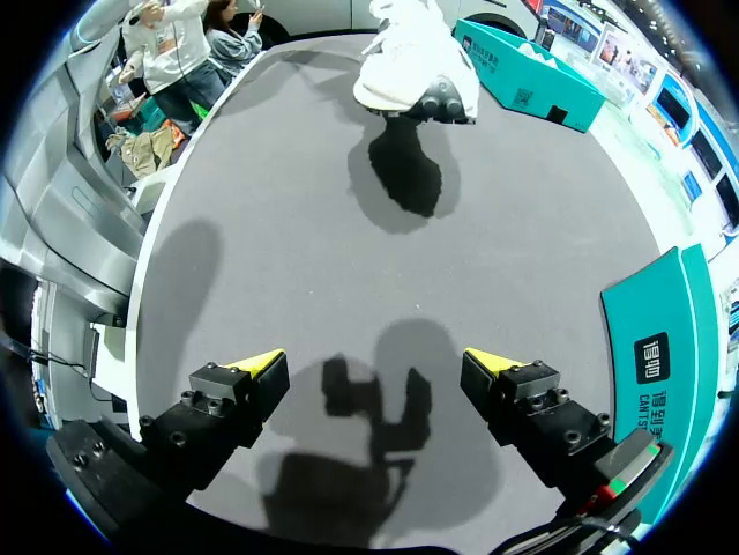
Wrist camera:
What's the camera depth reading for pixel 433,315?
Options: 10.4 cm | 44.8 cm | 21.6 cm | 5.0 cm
21.6 cm
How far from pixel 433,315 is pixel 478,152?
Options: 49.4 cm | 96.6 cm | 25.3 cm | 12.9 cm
25.3 cm
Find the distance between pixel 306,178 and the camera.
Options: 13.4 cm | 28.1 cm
28.1 cm
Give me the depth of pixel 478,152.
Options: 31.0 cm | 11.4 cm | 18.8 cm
31.0 cm
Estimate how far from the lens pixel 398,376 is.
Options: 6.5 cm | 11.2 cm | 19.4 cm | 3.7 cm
19.4 cm
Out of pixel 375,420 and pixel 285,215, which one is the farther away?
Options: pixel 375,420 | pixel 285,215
pixel 285,215
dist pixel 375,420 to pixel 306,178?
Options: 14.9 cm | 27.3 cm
27.3 cm
